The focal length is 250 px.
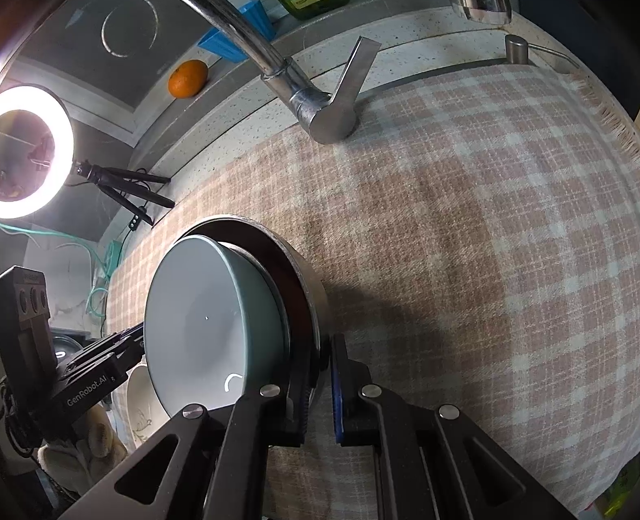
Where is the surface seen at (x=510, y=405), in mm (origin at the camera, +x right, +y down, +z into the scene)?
(116, 85, 98)

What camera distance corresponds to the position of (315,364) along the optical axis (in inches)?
4.15

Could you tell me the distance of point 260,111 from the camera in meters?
0.33

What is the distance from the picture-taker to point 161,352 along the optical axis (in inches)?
5.15

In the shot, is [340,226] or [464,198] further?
[340,226]

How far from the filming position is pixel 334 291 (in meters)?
0.17

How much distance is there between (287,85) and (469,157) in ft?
0.50

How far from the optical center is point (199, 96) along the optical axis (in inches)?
11.39

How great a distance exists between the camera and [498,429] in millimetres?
97

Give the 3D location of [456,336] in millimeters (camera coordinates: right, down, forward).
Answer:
(81, 44, 128)

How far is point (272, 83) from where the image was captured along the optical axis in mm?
171

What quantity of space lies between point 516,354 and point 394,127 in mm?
186

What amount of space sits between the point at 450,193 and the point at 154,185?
0.54 m

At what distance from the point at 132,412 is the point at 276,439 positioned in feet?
0.98

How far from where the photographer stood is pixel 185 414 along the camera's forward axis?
0.193 feet

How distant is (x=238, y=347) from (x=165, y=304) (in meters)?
0.06

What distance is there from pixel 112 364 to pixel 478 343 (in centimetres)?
23.0

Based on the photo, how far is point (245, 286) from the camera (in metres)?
0.10

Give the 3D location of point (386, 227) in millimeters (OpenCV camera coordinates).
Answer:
(45, -22, 164)

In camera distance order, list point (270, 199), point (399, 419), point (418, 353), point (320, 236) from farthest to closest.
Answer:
1. point (270, 199)
2. point (320, 236)
3. point (418, 353)
4. point (399, 419)

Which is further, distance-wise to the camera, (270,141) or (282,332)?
(270,141)

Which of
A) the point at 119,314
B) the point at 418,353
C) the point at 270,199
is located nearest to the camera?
the point at 418,353

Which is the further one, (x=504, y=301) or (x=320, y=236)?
(x=320, y=236)
